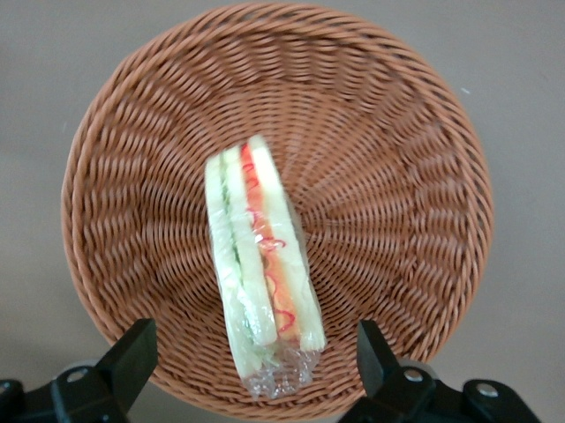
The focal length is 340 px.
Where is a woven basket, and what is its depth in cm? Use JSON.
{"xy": [397, 175], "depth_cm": 26.3}
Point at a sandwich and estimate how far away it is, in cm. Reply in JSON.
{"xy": [261, 264], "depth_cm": 19.3}
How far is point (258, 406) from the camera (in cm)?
26.5
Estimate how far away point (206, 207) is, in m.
0.28
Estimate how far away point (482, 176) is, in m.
0.22
